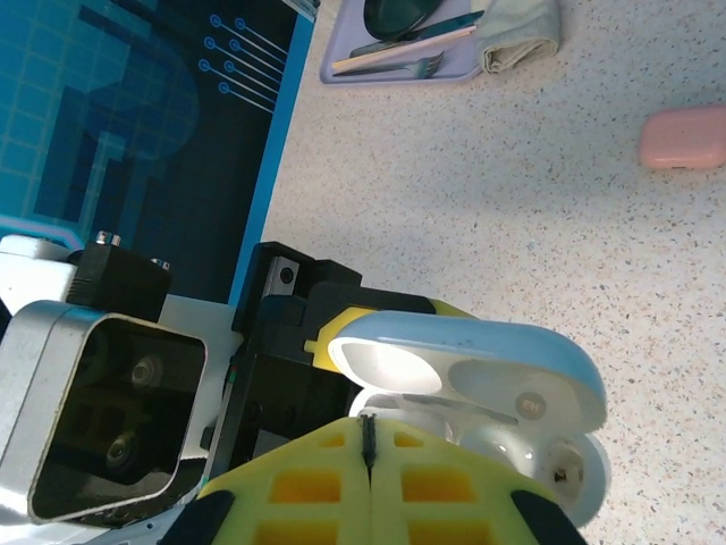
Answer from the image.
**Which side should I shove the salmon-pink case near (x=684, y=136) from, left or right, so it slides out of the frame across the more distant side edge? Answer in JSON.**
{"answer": "right"}

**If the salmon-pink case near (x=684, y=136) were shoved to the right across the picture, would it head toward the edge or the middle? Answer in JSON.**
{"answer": "the edge"}

